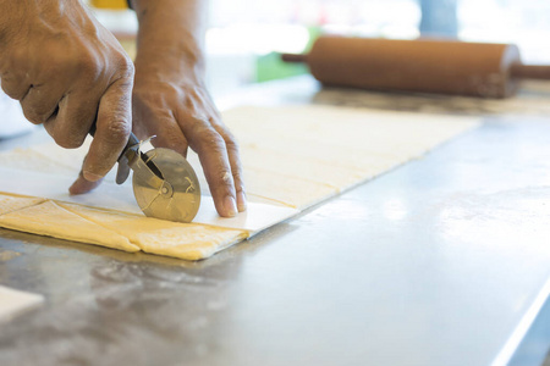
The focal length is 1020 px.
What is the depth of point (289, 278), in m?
0.783
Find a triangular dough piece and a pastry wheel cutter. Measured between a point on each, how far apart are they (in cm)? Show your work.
Triangular dough piece: pixel (163, 232), depth ≈ 85.9 cm
Pastry wheel cutter: pixel (160, 182), depth ≈ 88.8 cm
Gap in the image plane ≈ 4.2 cm
Depth gap = 88.8 - 85.9 = 2.9 cm
Straight-line distance = sqrt(gap in the image plane^2 + depth gap^2) = sqrt(4.2^2 + 2.9^2) = 5.1 cm
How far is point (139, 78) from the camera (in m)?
1.068
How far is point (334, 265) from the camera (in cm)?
81.1
